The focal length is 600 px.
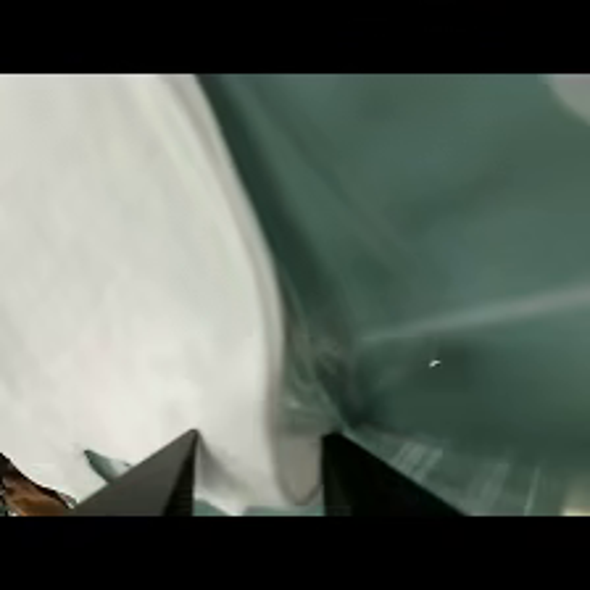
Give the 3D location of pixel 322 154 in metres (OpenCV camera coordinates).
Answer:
(0.012, -0.031, 0.107)

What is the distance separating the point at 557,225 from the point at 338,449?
0.295 ft

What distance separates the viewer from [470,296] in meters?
0.102

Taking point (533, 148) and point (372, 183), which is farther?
point (372, 183)

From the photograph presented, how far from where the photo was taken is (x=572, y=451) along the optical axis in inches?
4.25

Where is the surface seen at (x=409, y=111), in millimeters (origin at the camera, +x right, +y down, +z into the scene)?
(22, -31, 87)

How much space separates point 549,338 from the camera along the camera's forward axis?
0.097 metres

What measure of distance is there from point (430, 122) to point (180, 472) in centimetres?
11.1

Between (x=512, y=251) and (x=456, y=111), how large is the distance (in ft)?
0.075

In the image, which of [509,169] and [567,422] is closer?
[509,169]

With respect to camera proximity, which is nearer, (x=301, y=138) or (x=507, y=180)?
(x=507, y=180)

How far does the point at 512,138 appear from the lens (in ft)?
0.266

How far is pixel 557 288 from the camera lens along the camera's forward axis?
9.0 centimetres

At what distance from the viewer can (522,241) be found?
8.9 cm

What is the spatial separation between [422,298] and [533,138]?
35 millimetres

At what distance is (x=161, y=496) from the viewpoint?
144 millimetres

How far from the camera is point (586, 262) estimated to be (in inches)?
3.34

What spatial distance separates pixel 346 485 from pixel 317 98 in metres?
0.095

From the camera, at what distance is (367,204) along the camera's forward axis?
0.105 m

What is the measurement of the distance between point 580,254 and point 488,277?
15mm

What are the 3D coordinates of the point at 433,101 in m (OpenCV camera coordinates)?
(0.025, -0.032, 0.084)
